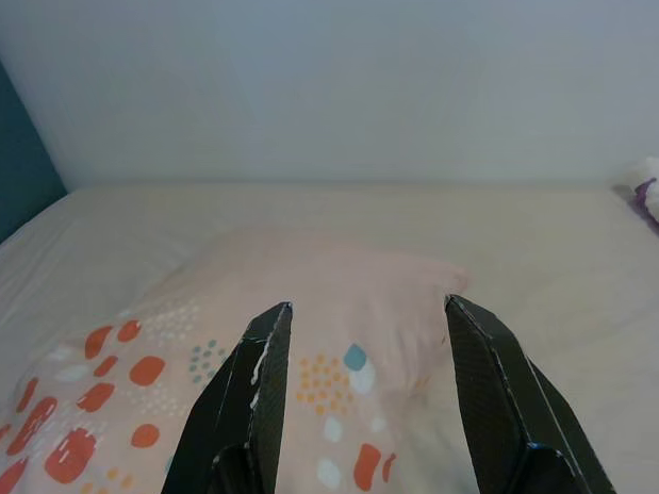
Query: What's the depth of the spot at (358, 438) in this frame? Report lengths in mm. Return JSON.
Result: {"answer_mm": 367}
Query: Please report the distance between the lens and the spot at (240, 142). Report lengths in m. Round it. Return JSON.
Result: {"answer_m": 0.85}
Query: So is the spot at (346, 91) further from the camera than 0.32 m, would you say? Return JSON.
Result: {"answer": true}
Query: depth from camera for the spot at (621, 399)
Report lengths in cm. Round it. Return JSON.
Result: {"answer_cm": 49}
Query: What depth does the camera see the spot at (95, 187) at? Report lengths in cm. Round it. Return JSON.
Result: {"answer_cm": 93}
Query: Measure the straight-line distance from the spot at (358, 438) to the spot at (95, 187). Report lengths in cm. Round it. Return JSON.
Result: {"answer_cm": 82}
